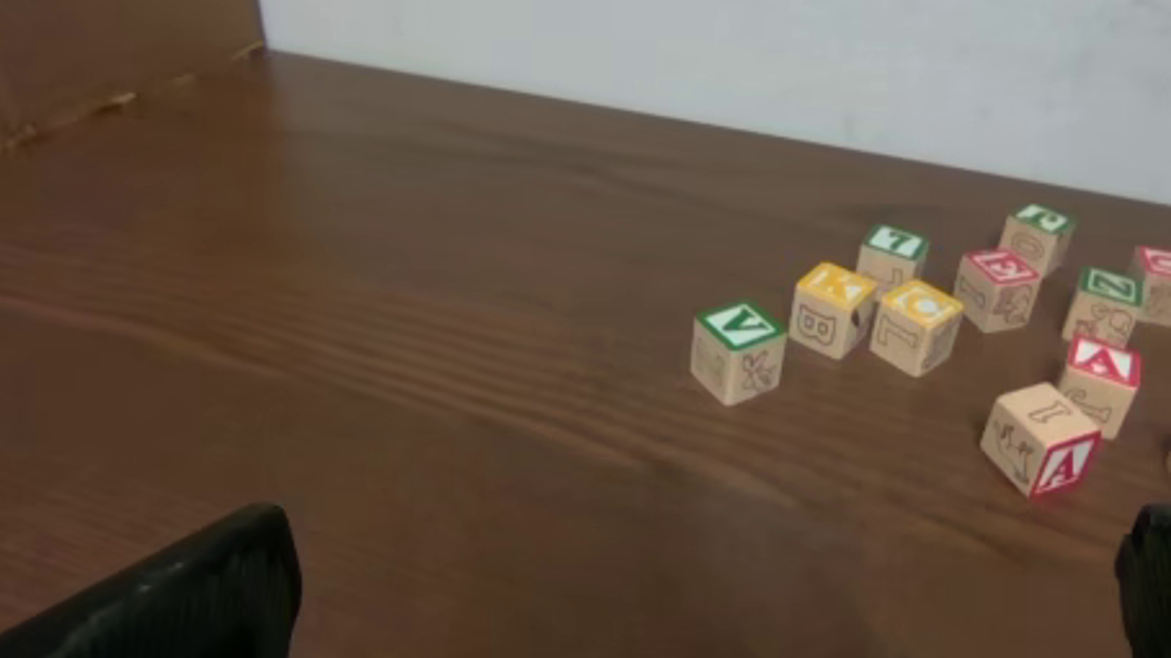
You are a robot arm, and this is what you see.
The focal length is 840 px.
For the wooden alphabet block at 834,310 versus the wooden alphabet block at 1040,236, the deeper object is the wooden alphabet block at 1040,236.
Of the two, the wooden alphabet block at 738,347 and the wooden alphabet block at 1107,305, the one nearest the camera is the wooden alphabet block at 738,347.
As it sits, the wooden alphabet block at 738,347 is 0.031 m tall.
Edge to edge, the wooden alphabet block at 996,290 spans 0.040 m.
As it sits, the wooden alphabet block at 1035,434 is 0.031 m tall.
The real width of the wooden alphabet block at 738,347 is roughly 0.039 m.
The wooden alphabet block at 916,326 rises 0.031 m from the table.
